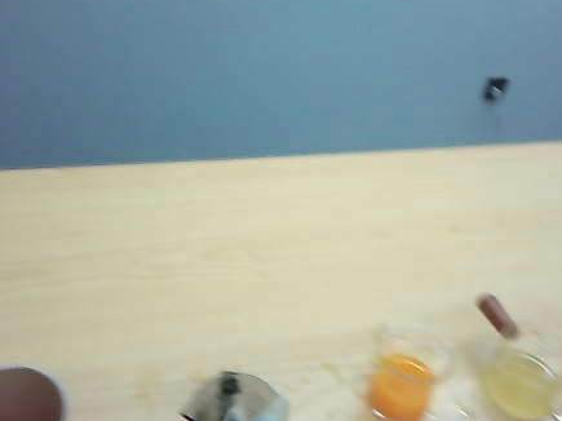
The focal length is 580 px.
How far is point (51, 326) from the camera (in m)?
0.503
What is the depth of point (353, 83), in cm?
205.7
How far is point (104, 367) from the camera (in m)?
0.476
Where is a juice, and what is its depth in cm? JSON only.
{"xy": [520, 384], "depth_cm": 49.1}
